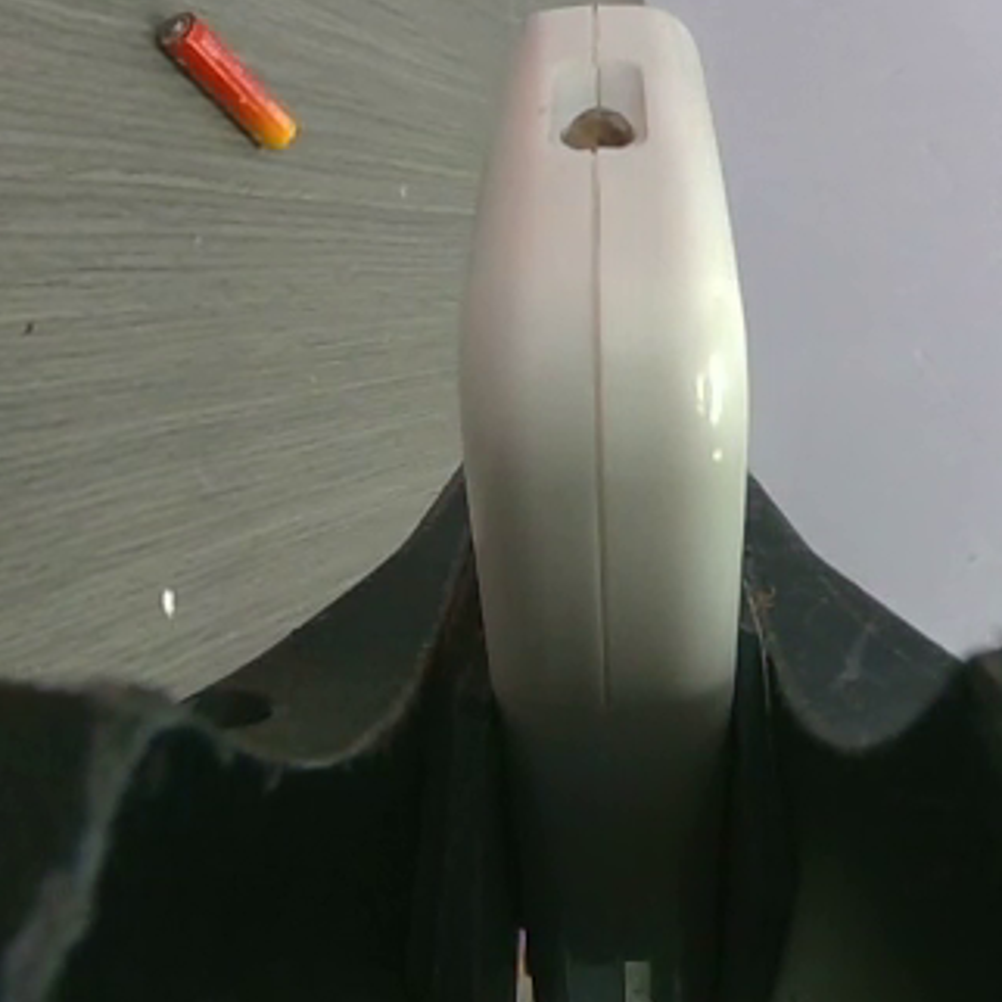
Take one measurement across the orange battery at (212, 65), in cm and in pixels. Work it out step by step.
True span ≈ 4.2 cm
Endpoints: (168, 21), (289, 142)
Span in the image = √((289 − 168)² + (142 − 21)²) = 171 px
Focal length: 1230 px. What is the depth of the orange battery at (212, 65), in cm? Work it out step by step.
Depth = focal length × true span / span in the image = 1230 × 4.2 / 171 = 30.2 cm
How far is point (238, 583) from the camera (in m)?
0.28
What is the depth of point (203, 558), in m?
0.27
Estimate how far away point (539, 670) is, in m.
0.08
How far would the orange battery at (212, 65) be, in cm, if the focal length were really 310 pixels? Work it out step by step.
Depth = focal length × true span / span in the image = 310 × 4.2 / 171 = 7.6 cm
